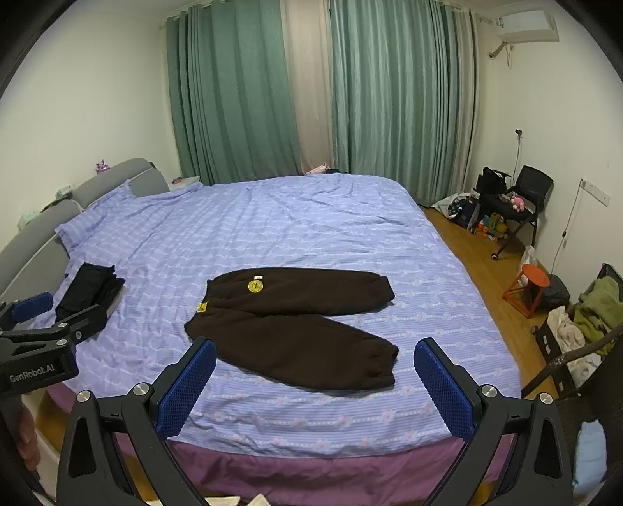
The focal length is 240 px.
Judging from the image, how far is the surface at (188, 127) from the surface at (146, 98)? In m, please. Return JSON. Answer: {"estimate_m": 0.67}
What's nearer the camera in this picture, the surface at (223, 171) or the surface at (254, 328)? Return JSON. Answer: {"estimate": "surface at (254, 328)"}
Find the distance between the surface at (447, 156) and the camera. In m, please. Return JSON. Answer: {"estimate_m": 2.21}
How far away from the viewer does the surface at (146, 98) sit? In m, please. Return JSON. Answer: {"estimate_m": 1.61}
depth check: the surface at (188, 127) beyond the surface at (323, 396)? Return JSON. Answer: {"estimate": true}
